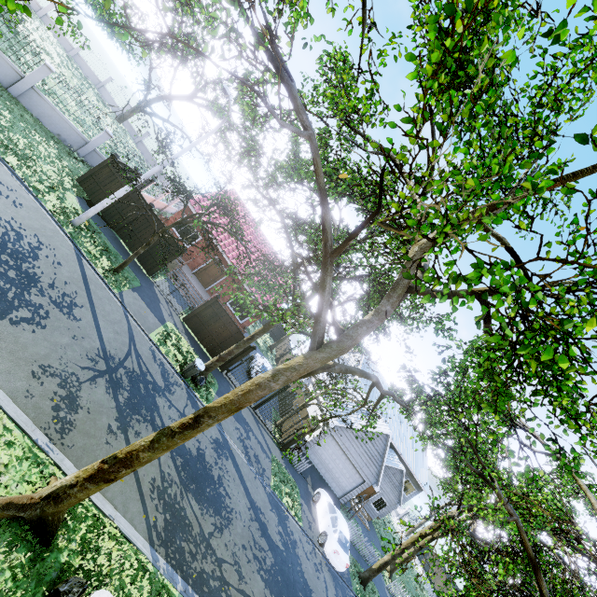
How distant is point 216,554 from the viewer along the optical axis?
941cm

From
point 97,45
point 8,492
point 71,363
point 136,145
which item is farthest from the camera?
point 97,45

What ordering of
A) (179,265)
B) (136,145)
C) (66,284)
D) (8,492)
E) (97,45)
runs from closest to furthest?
(8,492), (66,284), (179,265), (136,145), (97,45)

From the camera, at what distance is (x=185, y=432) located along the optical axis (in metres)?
5.77

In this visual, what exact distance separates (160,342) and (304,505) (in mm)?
12888

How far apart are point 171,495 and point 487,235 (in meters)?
10.8

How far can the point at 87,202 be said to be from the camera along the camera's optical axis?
52.0 ft

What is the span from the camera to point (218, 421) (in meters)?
5.87

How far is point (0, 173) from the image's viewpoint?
1098 cm

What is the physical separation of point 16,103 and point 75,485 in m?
19.5

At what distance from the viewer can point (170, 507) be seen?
8.86 metres

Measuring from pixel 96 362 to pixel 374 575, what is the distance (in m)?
20.7

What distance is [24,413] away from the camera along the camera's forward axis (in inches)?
267

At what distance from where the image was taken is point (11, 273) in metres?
8.73

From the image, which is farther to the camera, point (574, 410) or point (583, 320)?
point (574, 410)

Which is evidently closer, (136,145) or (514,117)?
(514,117)

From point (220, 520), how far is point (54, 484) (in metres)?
6.63

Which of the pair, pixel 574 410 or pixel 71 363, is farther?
pixel 71 363

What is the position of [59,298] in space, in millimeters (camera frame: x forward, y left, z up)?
(9859, 7903, -15)

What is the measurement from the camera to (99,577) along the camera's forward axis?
6.11 m

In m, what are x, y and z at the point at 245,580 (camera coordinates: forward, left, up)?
(9.87, 1.74, -9.33)

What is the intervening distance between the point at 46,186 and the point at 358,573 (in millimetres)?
27350

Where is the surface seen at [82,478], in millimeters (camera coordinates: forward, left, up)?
(5637, 4078, -3408)
